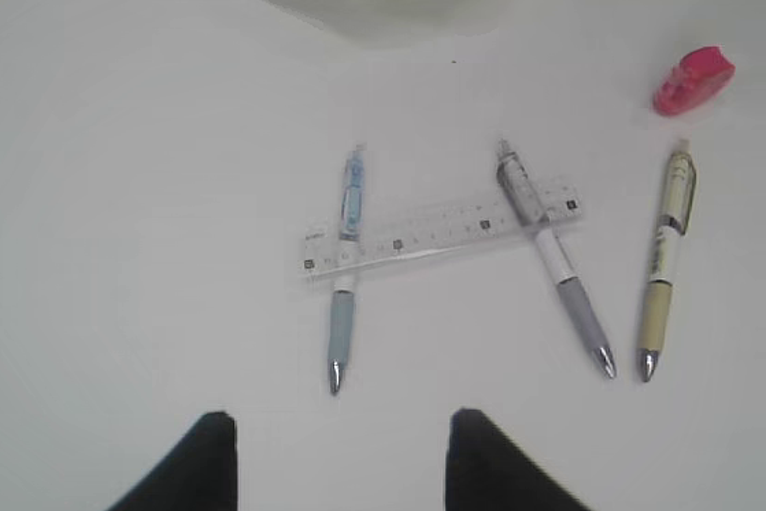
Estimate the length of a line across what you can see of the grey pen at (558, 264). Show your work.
True size ≈ 14.3 cm
Edges: (499, 151), (616, 374)
Size in the image = √((616 − 499)² + (374 − 151)²) = 252 px
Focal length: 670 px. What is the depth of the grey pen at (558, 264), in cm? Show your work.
Depth = focal length × true size / size in the image = 670 × 14.3 / 252 = 38.0 cm
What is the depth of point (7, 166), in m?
0.41
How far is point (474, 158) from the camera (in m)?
0.40
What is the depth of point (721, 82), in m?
0.39
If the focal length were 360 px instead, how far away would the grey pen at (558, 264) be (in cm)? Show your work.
Depth = focal length × true size / size in the image = 360 × 14.3 / 252 = 20.4 cm
